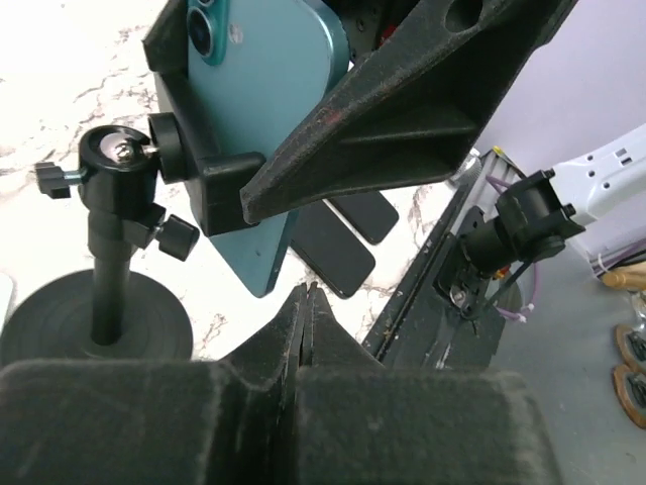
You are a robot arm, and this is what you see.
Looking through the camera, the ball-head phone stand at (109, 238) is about 17.1 cm away.
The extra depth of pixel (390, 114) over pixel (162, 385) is 8.6 cm.
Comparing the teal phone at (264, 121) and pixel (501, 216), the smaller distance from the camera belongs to the teal phone at (264, 121).
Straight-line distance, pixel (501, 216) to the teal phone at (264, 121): 41.3 cm.
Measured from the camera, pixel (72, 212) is 30.0 cm away.
